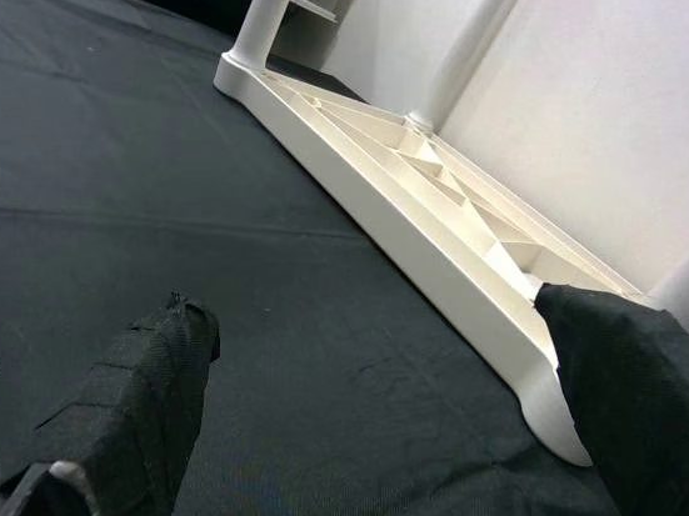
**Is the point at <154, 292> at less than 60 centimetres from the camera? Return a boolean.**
true

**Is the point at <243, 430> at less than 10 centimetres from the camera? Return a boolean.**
false

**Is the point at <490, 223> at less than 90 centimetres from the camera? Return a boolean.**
true

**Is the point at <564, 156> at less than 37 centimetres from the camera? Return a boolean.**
false

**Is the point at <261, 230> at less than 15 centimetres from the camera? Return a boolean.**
false

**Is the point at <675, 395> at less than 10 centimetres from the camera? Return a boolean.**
true

